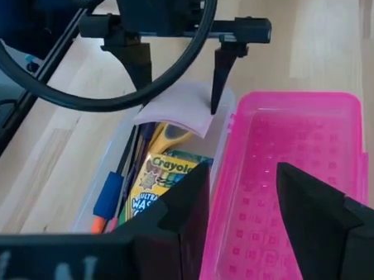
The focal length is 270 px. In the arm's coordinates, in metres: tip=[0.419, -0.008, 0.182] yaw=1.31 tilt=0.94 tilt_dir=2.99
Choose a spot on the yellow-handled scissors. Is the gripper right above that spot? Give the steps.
Yellow-handled scissors: at (175, 135)
Spot straight below the gripper: (261, 249)
Error right in the picture ≈ -0.097 m
Error up in the picture ≈ 0.134 m
Picture right, in the arm's axes = (cos(yaw), sin(yaw)) = (cos(1.31), sin(1.31)) = (0.258, 0.966)
Picture up, in the arm's axes = (-sin(yaw), cos(yaw)) = (-0.966, 0.258)
Move = error right * picture right + error up * picture up = -0.097 * (0.258, 0.966) + 0.134 * (-0.966, 0.258) = (-0.154, -0.059) m
New position = tip + move = (0.419, -0.008) + (-0.154, -0.059) = (0.265, -0.067) m
Length of the move = sqrt((-0.154)^2 + (-0.059)^2) = 0.165 m
Lined up (within 0.02 m)? 0.165 >= 0.02, so no
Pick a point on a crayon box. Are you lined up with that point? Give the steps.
Crayon box: at (161, 181)
Spot straight below the gripper: (261, 249)
Error right in the picture ≈ -0.099 m
Error up in the picture ≈ 0.064 m
Picture right, in the arm's axes = (cos(yaw), sin(yaw)) = (cos(1.31), sin(1.31)) = (0.258, 0.966)
Picture up, in the arm's axes = (-sin(yaw), cos(yaw)) = (-0.966, 0.258)
Move = error right * picture right + error up * picture up = -0.099 * (0.258, 0.966) + 0.064 * (-0.966, 0.258) = (-0.087, -0.079) m
New position = tip + move = (0.419, -0.008) + (-0.087, -0.079) = (0.332, -0.087) m
Length of the move = sqrt((-0.087)^2 + (-0.079)^2) = 0.118 m
Lined up (within 0.02 m)? 0.118 >= 0.02, so no
